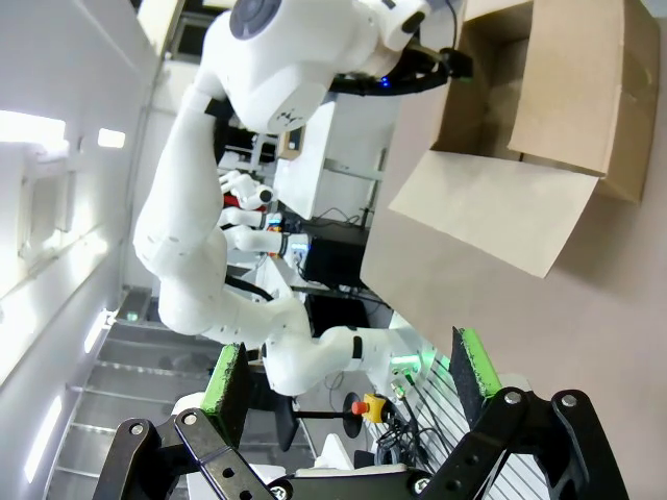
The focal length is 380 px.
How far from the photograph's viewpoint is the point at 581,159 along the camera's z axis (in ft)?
1.027

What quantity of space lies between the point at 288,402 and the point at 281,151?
154.8 centimetres

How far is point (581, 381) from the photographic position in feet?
1.266

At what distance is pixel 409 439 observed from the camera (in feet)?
2.933

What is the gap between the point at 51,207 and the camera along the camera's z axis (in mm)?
2547

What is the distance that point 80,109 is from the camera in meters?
2.732

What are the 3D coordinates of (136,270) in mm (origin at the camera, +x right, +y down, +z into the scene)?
(-2922, 181, 5077)

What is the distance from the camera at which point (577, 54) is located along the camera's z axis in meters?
0.305

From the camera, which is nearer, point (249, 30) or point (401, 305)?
point (249, 30)

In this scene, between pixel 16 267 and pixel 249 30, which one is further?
pixel 16 267

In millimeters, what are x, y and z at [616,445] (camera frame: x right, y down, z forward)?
(326, 216, 311)

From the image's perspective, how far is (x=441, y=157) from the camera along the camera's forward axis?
0.564 metres

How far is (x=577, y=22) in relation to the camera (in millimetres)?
298

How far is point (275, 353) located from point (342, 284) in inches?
46.32

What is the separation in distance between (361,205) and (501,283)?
2.421m

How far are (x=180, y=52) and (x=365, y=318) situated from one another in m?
4.312

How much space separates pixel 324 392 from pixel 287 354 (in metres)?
2.439

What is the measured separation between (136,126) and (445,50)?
4.890 meters

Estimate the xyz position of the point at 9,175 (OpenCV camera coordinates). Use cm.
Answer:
(-222.7, -56.7, 187.1)

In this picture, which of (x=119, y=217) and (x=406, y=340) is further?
(x=119, y=217)

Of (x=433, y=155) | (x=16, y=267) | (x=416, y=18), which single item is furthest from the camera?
(x=16, y=267)

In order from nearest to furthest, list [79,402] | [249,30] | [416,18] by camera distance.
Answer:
1. [249,30]
2. [416,18]
3. [79,402]

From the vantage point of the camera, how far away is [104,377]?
11.726 feet
